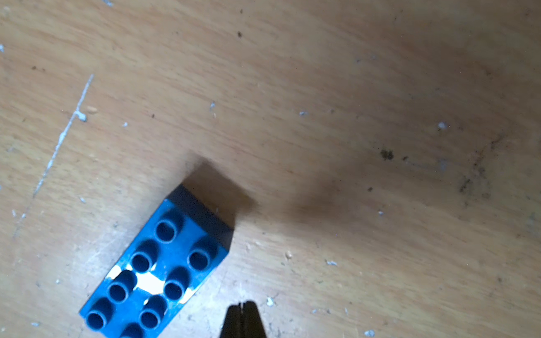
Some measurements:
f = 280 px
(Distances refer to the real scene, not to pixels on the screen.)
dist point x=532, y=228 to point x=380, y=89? About 3.2 inches
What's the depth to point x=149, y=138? About 4.4 inches
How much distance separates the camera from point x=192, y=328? About 5.1 inches
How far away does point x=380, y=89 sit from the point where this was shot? About 4.4 inches
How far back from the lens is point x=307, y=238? About 4.9 inches
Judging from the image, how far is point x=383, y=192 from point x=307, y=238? About 1.4 inches
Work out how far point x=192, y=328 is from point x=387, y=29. About 5.7 inches
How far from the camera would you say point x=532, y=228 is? About 5.0 inches
